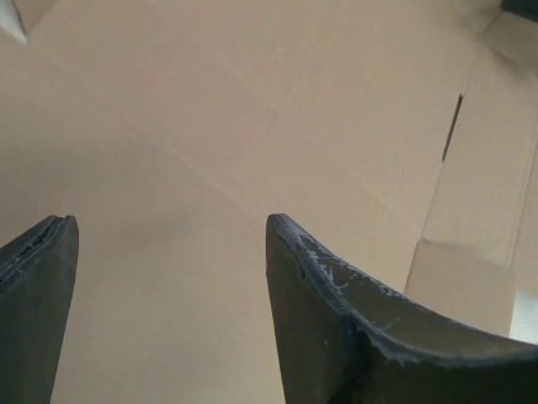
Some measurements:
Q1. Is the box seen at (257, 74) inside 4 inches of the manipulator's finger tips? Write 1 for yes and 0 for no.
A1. 0

